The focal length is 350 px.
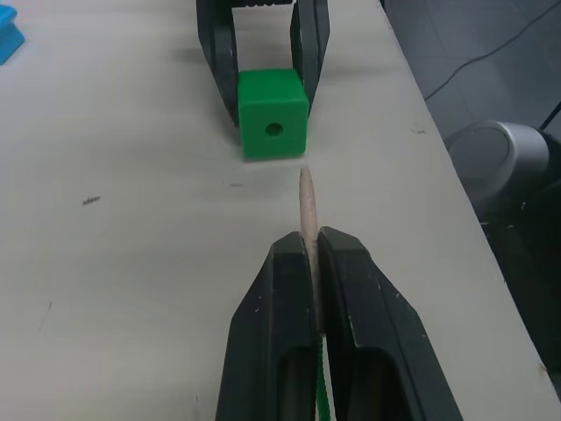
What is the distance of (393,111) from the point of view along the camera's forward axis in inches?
7.27

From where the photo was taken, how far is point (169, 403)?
105mm

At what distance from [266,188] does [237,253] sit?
0.113 feet

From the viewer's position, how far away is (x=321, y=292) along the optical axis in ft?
0.272

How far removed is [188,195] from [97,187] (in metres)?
0.041

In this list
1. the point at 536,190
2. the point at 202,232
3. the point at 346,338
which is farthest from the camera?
the point at 536,190

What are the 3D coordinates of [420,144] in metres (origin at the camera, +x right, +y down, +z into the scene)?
(0.070, -0.032, 0.172)

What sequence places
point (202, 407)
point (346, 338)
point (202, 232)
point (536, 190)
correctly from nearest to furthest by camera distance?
point (346, 338) < point (202, 407) < point (202, 232) < point (536, 190)

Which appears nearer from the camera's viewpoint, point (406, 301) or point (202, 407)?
point (406, 301)

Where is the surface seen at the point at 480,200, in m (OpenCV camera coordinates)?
(0.193, -0.008, 0.330)

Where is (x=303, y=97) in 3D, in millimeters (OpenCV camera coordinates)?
(9, -46, 142)

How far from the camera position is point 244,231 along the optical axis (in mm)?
140

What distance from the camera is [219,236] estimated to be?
5.47 inches

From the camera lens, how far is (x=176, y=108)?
0.180 meters

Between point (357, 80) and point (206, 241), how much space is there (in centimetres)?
13.0

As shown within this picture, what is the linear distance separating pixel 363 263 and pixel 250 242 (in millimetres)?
70

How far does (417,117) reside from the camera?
18.3cm

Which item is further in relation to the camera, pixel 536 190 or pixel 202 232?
pixel 536 190

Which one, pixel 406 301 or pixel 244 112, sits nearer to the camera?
pixel 406 301

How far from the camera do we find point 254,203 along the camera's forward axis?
149 mm

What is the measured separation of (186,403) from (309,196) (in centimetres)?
7.7

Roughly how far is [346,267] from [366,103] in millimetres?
138

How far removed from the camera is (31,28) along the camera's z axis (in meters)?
0.223
